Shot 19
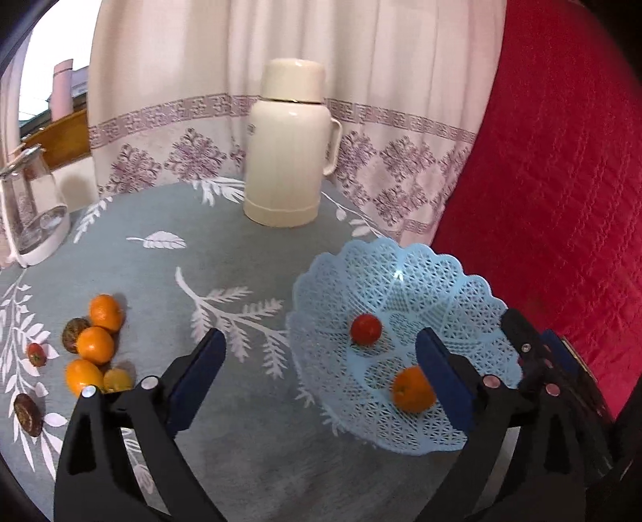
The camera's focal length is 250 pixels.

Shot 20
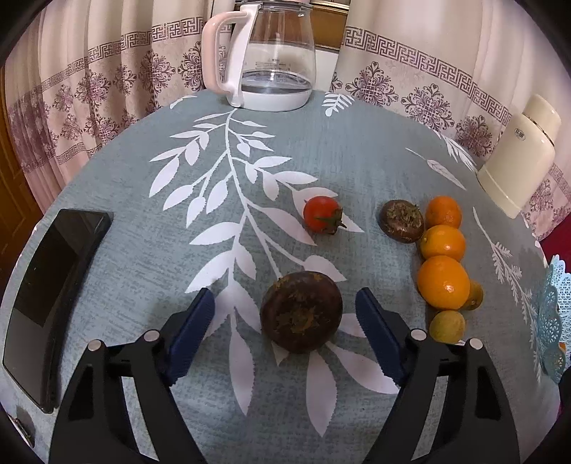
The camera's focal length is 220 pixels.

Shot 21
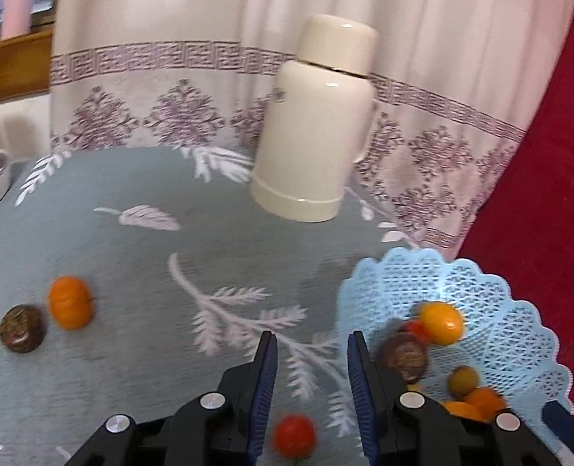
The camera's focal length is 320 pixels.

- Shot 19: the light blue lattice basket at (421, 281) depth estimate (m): 0.265
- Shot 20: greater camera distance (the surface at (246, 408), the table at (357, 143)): table at (357, 143)
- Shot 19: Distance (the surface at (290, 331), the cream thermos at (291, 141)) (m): 0.244
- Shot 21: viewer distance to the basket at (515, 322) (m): 0.238
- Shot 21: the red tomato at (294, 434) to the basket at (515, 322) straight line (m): 0.235
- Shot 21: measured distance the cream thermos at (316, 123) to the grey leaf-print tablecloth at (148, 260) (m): 0.221
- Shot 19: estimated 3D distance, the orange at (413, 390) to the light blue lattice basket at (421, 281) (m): 0.143
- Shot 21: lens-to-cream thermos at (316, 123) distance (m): 0.331
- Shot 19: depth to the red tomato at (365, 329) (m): 0.208
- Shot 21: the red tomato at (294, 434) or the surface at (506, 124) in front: red tomato at (294, 434)
